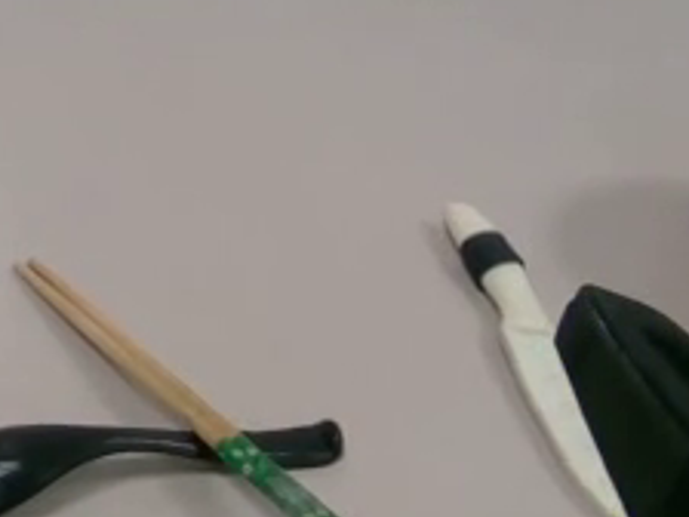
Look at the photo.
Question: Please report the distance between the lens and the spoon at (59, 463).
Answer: Roughly 13.5 in.

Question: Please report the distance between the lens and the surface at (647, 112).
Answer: Roughly 26.5 in.

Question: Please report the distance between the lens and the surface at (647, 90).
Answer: Roughly 27.7 in.

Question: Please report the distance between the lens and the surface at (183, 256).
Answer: Roughly 19.2 in.

